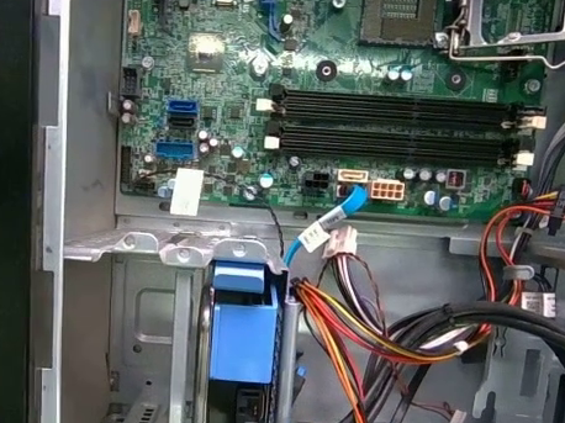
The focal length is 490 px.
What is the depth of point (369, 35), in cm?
28.0
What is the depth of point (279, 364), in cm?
17.6
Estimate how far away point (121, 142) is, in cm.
29.5
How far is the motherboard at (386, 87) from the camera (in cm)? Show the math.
Real size ≈ 24.3 cm
Edges: (123, 72), (540, 96)
Apparent size = √((540 - 123)² + (96 - 72)²) = 418 px
Depth = focal length × real size / apparent size = 490 × 24.3 / 418 = 28.5 cm
